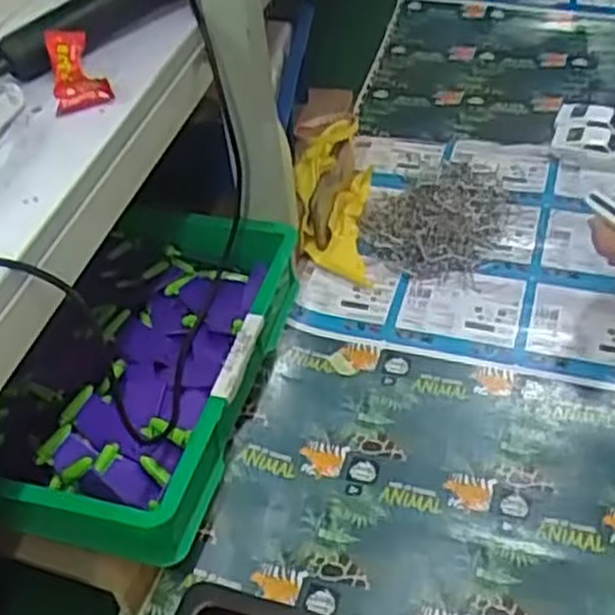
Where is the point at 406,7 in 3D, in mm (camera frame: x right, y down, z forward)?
(169, -514, 1428)

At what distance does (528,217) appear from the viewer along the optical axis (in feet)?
3.57

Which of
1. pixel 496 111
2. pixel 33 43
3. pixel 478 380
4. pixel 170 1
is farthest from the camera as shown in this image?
pixel 496 111

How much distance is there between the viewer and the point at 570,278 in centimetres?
100.3

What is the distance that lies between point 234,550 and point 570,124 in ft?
2.58

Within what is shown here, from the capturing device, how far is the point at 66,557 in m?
0.69

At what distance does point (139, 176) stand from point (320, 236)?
28.6 cm

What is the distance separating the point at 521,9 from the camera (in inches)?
55.02

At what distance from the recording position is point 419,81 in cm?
132.3

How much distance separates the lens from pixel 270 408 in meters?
0.86

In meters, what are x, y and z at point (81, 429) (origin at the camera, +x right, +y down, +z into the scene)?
(-0.202, 0.109, 0.734)

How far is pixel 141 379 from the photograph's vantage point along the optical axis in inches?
31.17

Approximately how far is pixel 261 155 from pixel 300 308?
7.26 inches

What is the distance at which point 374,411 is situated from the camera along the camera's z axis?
87.2 centimetres

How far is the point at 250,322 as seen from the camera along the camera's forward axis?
2.545 feet

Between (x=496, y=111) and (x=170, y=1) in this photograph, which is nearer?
(x=170, y=1)

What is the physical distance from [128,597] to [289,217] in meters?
0.53

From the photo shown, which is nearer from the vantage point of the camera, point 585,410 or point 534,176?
point 585,410

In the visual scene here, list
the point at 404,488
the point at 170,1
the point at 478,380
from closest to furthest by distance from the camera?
1. the point at 170,1
2. the point at 404,488
3. the point at 478,380

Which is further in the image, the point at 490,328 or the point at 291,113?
the point at 291,113

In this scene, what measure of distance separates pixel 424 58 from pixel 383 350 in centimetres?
62.6

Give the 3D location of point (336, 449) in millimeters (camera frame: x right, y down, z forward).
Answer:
(30, 145, 843)

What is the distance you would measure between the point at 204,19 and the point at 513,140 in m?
0.64
